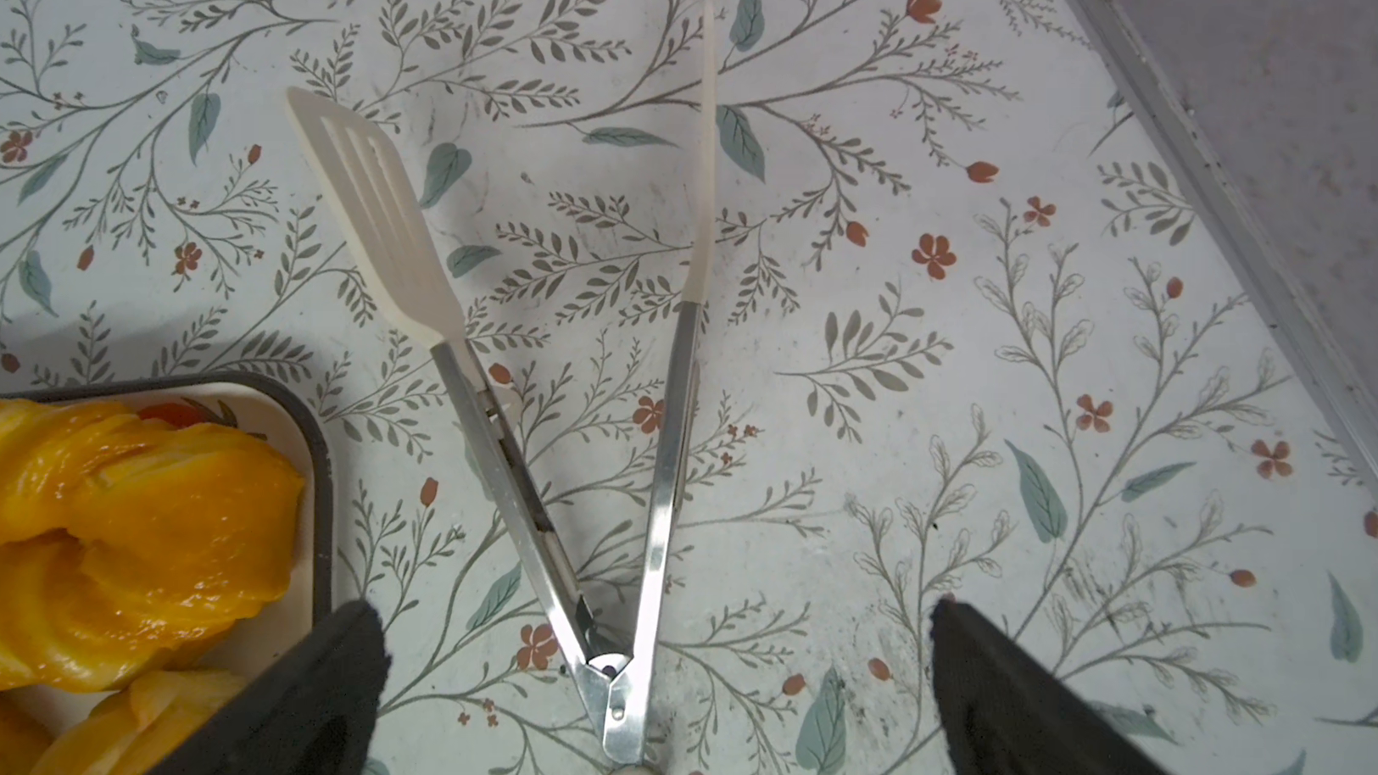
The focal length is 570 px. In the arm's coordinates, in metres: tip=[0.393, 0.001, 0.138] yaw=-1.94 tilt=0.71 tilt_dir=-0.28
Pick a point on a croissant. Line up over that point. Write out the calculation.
Croissant: pixel (75, 539)
Where the gripper would land: (688, 542)
Error right in the picture ≈ -0.215 m
Error up in the picture ≈ 0.002 m
Picture right, in the arm's axes = (cos(yaw), sin(yaw)) = (cos(-1.94), sin(-1.94)) = (-0.361, -0.933)
Picture up, in the arm's axes = (-sin(yaw), cos(yaw)) = (0.933, -0.361)
Move = error right · picture right + error up · picture up = -0.215 · (-0.361, -0.933) + 0.002 · (0.933, -0.361) = (0.079, 0.200) m
Target = tip + move = (0.393, 0.001) + (0.079, 0.200) = (0.472, 0.201) m
Distance to move = √(0.079² + 0.200²) = 0.215 m
Already lined up (within 0.02 m)? 0.215 ≥ 0.02, so no
